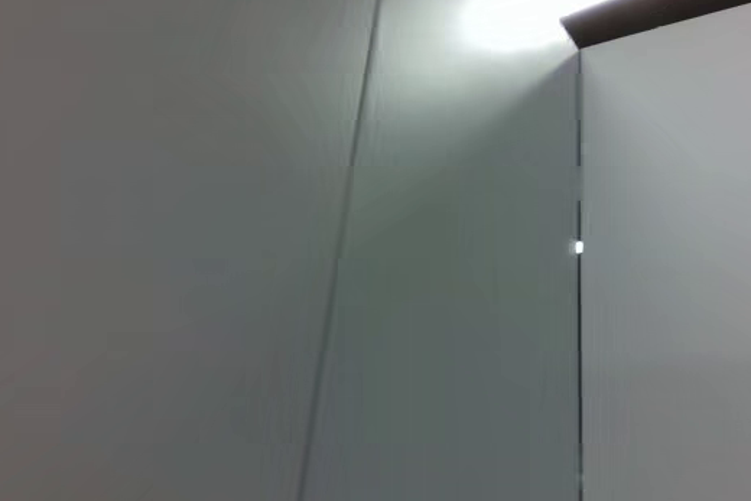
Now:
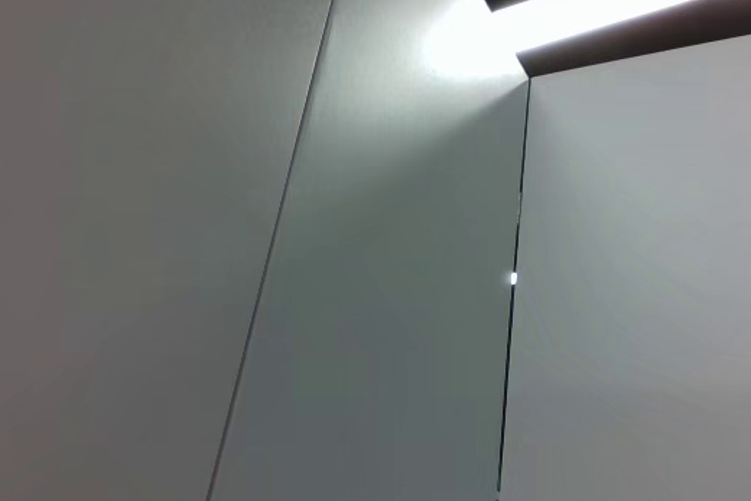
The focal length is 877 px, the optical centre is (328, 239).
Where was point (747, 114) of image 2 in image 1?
out of view
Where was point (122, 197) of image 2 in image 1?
[189, 207]
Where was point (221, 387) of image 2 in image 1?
[300, 388]
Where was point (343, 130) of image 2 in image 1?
[397, 120]
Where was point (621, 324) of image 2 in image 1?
[695, 292]
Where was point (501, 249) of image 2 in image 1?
[559, 223]
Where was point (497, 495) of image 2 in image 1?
[579, 478]
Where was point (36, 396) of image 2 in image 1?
[125, 411]
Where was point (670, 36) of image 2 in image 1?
out of view
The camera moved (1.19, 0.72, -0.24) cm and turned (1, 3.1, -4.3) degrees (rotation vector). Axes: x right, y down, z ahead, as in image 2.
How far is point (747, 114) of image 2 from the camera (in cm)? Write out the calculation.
Same point in image 1: out of view, so can't triangulate
Estimated depth ~ 92.1 cm
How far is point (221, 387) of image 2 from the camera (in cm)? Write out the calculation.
Same point in image 1: (300, 388)
Lens distortion: small
Without the rotation = (300, 388) rotated by (-1, -3.1, 4.3) degrees = (240, 400)
Parallax in x = 240 - 221 = 19 px
Pixels from centre = 240 - 328 = -88 px
Depth = (focal length * move right - pixels from centre * move ahead) / parallax = (877 * 1.19 - (-88) * (-0.24)) / 19 = (1043.63 - 21.12) / 19 = 1022.51 / 19 = 53.8 cm
